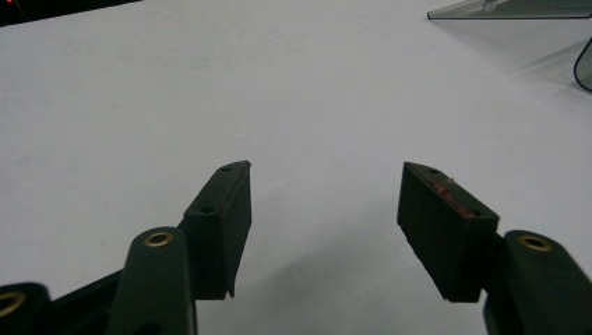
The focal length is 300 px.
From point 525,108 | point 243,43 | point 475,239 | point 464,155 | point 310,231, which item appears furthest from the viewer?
point 243,43

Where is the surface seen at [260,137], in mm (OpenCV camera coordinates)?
(-21, -17, 175)

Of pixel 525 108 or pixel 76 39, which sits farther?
pixel 76 39

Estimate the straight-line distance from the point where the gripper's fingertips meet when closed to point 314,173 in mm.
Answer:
42

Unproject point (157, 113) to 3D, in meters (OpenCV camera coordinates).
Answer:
(-0.089, -0.035, 0.193)

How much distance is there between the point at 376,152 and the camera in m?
0.164

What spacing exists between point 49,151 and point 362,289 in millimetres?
185

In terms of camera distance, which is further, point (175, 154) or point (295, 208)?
point (175, 154)

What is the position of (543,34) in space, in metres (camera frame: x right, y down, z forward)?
(0.205, -0.111, 0.249)

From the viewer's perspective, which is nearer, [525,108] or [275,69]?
[525,108]

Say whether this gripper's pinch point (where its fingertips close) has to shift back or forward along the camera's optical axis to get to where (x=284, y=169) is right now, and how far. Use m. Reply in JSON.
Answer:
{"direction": "forward", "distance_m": 0.045}

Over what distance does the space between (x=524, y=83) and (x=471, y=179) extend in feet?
0.350

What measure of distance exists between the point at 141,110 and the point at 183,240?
15.8 centimetres

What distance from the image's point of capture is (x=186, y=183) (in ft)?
0.504

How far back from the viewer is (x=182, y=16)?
0.298 meters

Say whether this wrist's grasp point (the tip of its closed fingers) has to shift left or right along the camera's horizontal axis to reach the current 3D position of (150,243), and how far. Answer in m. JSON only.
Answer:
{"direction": "left", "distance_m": 0.042}

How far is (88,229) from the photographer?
0.137 metres

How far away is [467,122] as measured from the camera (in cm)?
17.9

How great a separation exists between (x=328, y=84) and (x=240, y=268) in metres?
0.139

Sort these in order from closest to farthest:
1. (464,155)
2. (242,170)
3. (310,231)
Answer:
(242,170) < (310,231) < (464,155)

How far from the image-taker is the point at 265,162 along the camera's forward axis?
161 mm

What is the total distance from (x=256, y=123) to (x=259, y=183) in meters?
0.047

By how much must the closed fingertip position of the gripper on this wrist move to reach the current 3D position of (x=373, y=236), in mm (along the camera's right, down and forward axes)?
(24, 22, 17)

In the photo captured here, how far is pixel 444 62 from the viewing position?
0.225m

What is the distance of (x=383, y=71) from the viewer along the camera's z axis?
218 millimetres

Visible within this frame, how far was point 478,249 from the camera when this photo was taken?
69 millimetres

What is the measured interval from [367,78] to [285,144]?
0.086m
